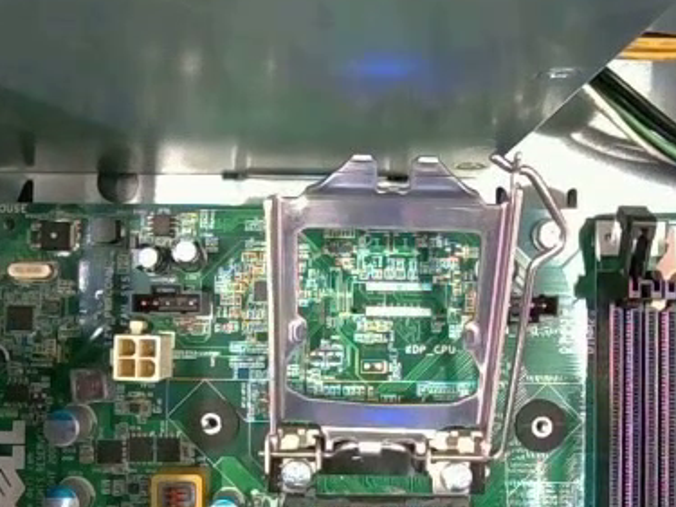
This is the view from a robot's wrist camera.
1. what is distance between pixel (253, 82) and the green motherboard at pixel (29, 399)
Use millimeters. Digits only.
98
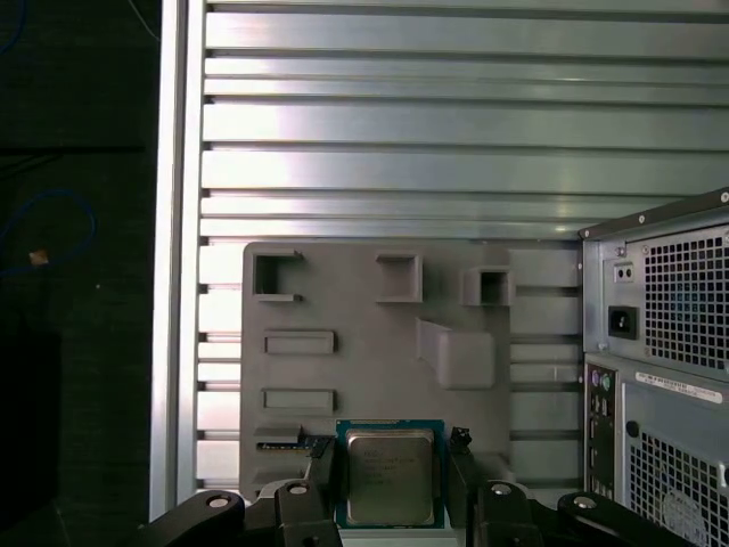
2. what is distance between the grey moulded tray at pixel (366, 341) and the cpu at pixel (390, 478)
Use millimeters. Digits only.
217
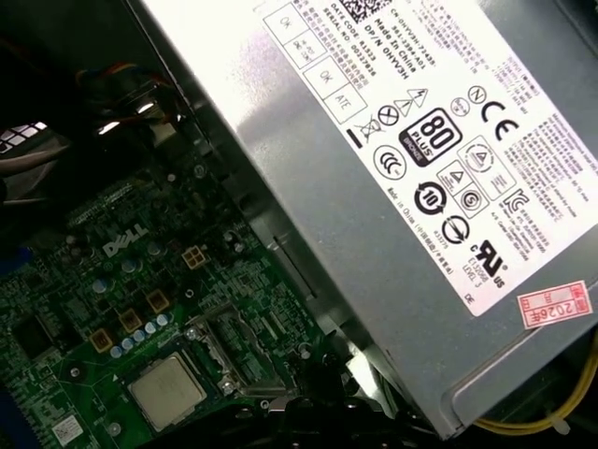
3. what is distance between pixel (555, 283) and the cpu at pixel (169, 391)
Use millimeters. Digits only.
191
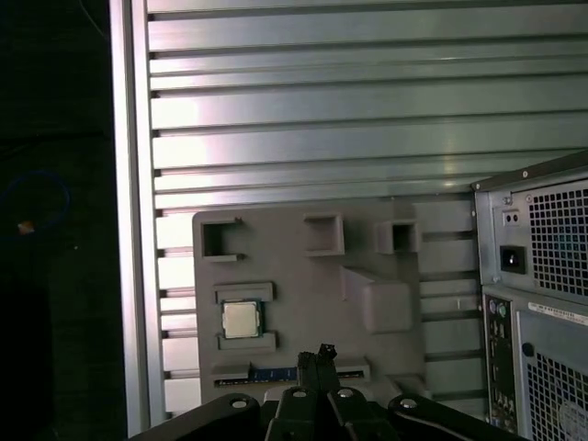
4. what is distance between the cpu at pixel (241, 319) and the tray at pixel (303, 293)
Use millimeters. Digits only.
64
